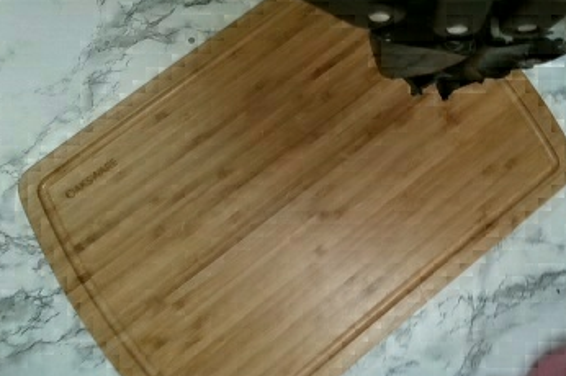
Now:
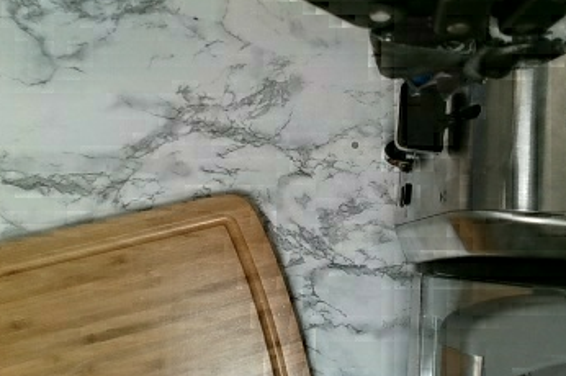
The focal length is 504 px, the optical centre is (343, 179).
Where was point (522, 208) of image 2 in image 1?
out of view
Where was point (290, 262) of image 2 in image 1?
out of view
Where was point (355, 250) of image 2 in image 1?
out of view
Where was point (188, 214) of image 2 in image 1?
out of view
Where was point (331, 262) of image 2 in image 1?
out of view
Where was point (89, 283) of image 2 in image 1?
[294, 37]
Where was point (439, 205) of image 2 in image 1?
out of view
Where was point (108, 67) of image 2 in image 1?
out of view
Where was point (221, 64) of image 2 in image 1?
out of view
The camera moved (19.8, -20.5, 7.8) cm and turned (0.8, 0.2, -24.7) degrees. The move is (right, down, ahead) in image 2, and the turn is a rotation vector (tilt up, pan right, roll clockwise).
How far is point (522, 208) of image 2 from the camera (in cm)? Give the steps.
Same point in image 1: out of view, so can't triangulate
Estimated depth: about 24.3 cm
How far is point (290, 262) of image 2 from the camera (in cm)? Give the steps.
Same point in image 1: out of view, so can't triangulate
Estimated depth: about 40.6 cm
